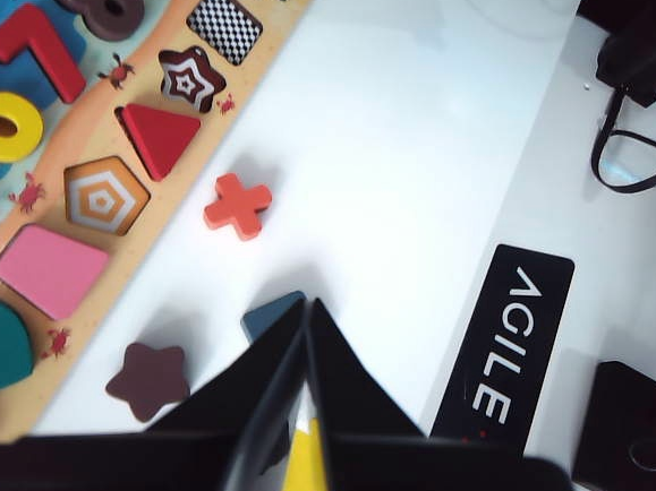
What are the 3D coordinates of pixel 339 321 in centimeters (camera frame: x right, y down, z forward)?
(0.6, 4.3, 28.6)

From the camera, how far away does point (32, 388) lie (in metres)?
0.229

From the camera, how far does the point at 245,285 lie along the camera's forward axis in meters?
0.276

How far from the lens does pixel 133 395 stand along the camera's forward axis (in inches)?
9.45

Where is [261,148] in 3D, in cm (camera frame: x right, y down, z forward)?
(-3.9, -5.7, 30.0)

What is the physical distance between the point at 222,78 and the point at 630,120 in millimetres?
343

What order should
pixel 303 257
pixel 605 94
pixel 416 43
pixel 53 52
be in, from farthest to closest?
pixel 605 94
pixel 416 43
pixel 303 257
pixel 53 52

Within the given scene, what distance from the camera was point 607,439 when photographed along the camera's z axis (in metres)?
0.320

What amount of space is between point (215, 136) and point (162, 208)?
52 millimetres

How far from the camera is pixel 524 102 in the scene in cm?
37.8

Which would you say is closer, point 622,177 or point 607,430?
point 607,430

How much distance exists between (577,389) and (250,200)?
0.794ft

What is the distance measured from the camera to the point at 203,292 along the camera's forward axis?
0.267 meters

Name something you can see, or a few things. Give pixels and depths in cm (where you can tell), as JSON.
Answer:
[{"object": "cube", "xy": [272, 312]}, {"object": "board", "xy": [79, 132], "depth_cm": 24.8}]

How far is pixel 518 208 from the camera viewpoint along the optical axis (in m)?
0.356

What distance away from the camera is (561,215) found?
368mm

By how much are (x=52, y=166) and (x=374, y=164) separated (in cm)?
17.8

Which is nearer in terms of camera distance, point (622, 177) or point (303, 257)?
point (303, 257)
